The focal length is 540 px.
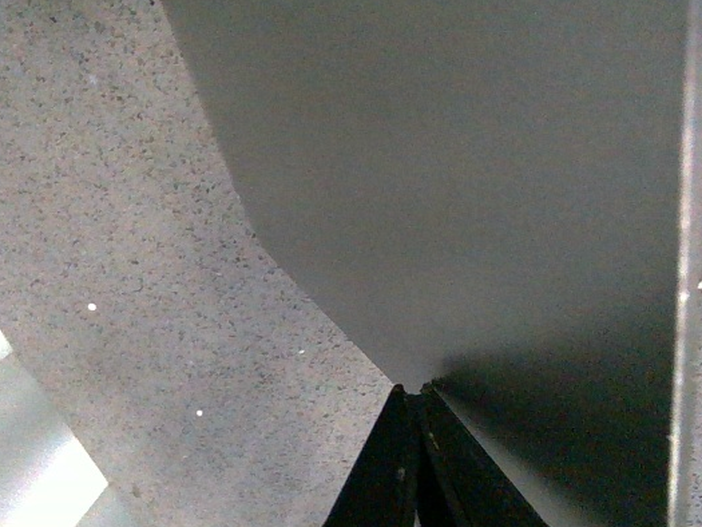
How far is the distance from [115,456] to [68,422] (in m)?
0.044

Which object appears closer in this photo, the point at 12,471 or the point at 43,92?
the point at 43,92

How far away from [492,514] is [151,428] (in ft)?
1.164

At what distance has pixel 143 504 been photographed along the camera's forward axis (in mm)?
432

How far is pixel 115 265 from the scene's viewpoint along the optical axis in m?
0.302

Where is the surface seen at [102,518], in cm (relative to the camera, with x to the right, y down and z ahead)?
(-20.6, 21.1, 43.0)

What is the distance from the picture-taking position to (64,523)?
1.300 ft

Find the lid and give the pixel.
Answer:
(464, 163)

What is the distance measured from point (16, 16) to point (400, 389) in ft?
0.844

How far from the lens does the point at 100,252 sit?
30.1cm

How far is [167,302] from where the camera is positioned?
0.997ft

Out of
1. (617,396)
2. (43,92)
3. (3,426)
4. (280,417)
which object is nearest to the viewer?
(617,396)

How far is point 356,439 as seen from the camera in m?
0.310

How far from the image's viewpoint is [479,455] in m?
0.076

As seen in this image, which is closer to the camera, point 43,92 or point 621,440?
point 621,440

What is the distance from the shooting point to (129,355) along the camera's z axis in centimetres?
33.9

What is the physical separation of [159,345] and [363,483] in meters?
0.280

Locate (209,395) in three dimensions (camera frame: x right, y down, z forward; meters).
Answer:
(-0.089, 0.083, 0.333)
